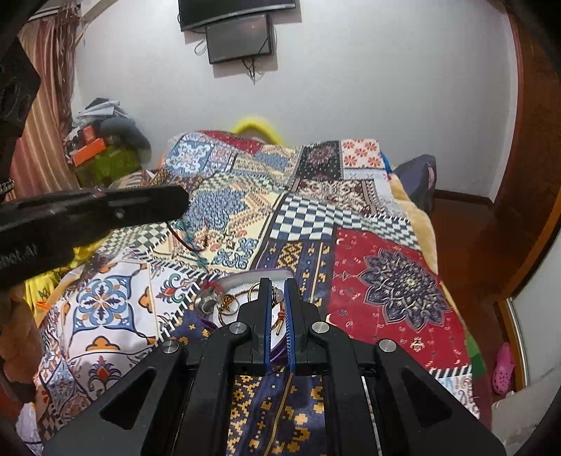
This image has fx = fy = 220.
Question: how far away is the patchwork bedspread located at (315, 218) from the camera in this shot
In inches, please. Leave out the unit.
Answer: 12.6

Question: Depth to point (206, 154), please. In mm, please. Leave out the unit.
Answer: 602

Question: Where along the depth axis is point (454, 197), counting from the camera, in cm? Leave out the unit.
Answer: 132.8

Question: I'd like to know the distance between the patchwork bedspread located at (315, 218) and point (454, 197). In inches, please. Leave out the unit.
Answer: 70.4

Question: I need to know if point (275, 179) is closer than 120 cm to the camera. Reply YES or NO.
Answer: YES.

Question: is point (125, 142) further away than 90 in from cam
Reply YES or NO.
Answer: NO.

